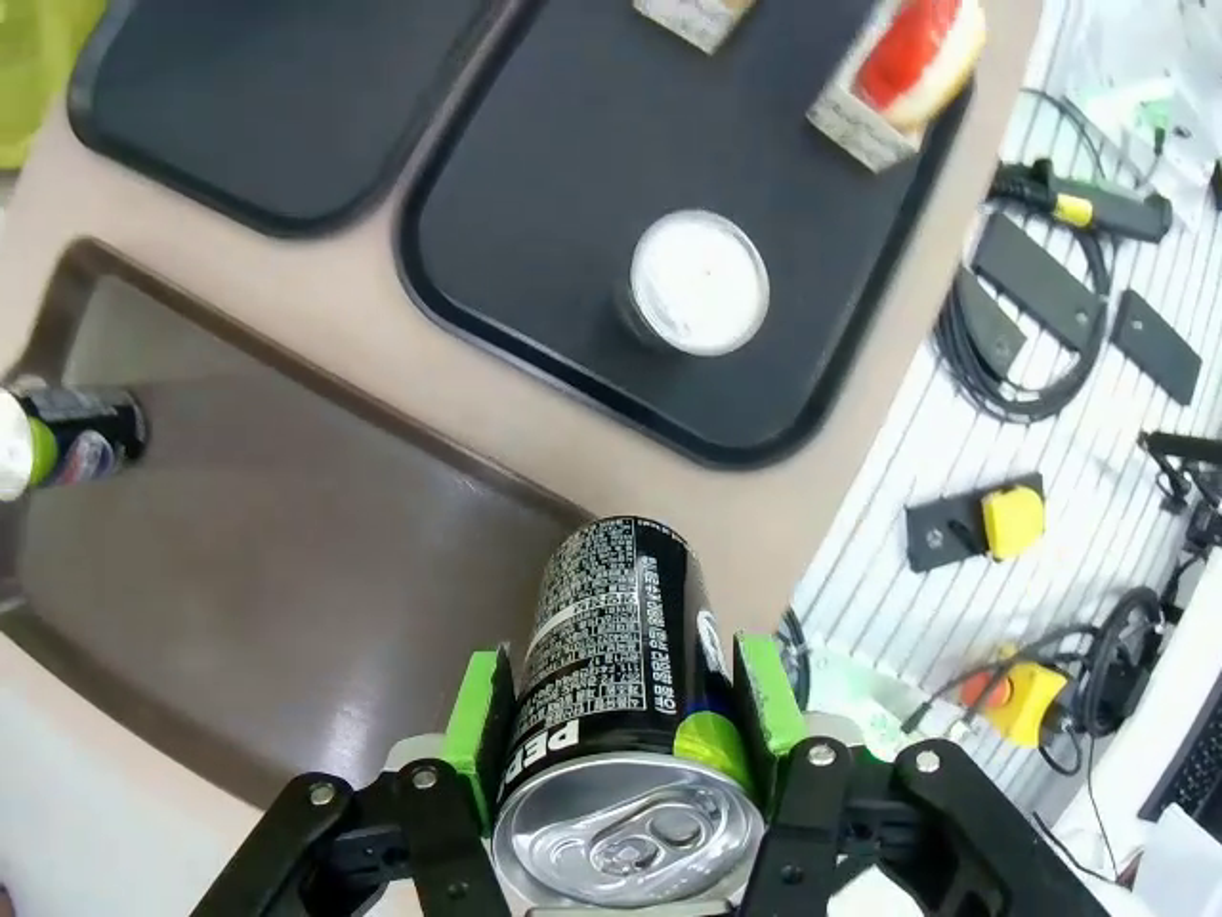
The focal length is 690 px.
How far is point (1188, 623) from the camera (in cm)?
60.6
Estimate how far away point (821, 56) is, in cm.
35.2
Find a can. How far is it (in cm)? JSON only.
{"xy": [625, 810], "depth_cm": 10.3}
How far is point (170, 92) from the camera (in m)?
0.307
